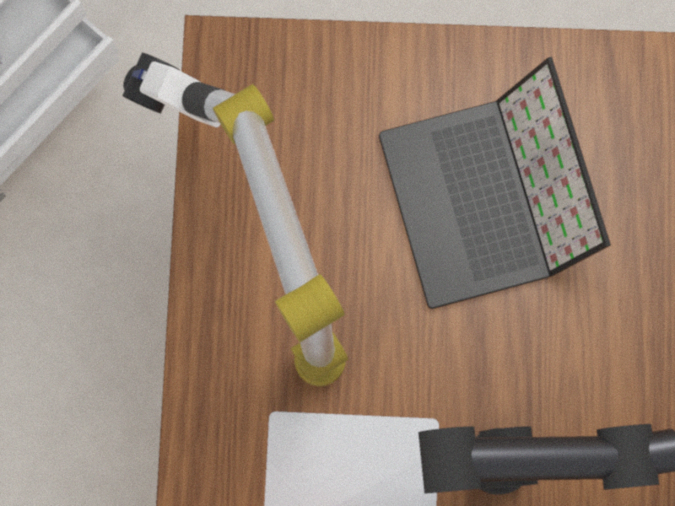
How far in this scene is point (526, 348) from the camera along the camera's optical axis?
235.4cm

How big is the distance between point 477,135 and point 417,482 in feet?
1.920

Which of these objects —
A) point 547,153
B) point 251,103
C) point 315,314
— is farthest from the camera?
point 547,153

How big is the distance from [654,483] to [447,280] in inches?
19.99

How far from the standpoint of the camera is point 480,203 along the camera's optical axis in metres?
2.385

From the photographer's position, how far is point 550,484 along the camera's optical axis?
91.08 inches

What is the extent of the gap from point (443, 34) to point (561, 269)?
458 millimetres

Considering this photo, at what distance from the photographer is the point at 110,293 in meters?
3.118

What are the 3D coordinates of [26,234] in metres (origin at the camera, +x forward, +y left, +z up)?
(3.142, 0.680, 0.042)

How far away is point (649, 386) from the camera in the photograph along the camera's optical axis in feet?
7.686

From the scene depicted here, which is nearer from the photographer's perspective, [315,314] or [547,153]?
[315,314]

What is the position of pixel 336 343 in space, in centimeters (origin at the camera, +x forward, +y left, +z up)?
(221.9, 0.2, -14.0)

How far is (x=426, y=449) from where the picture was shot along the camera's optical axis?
2.009 metres

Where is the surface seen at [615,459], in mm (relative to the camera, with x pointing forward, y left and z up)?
(2036, -394, -292)

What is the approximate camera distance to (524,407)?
233.6 cm

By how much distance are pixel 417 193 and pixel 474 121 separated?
0.516 ft

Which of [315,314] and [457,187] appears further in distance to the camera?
[457,187]

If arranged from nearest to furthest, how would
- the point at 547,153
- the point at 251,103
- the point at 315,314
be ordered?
the point at 315,314 < the point at 251,103 < the point at 547,153

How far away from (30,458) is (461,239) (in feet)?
3.890

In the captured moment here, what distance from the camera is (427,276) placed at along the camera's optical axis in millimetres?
2363

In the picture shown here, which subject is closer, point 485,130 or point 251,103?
point 251,103

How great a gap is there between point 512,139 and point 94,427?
1195 millimetres

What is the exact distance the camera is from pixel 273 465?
231.7cm
